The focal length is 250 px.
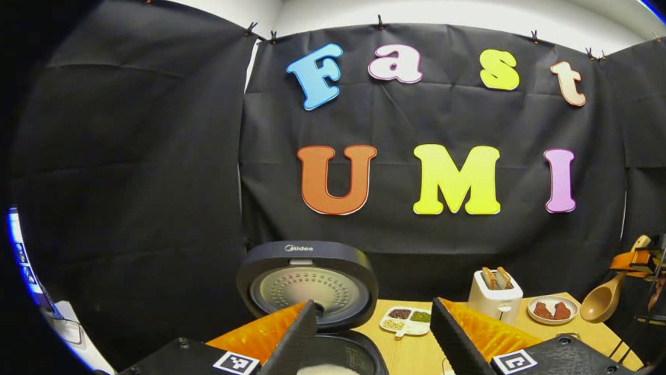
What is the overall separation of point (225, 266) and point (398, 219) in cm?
76.8

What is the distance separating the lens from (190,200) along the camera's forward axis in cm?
83.1

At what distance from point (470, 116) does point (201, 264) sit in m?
1.263

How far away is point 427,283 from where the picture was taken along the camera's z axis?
0.838m

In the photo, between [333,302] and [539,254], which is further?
[539,254]

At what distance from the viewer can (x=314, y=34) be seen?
993 mm

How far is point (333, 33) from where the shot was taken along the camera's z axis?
0.970 metres

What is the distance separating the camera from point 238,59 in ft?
3.137

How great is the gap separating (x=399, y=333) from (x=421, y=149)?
2.422 feet

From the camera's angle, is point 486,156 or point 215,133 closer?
point 486,156

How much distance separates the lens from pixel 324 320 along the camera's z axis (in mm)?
405

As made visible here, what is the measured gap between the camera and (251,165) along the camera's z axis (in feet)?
3.421

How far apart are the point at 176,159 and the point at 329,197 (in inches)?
25.17

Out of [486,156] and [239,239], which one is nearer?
[486,156]

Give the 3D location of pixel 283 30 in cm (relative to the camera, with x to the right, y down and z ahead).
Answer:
(-33.0, -98.5, 107.7)

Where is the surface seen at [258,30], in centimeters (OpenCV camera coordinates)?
(-46.0, -95.8, 102.0)

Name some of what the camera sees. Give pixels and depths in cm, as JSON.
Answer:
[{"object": "toaster", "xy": [494, 295], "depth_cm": 47.1}, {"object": "divided dish", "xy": [407, 321], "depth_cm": 61.3}]

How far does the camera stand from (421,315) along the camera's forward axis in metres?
0.635
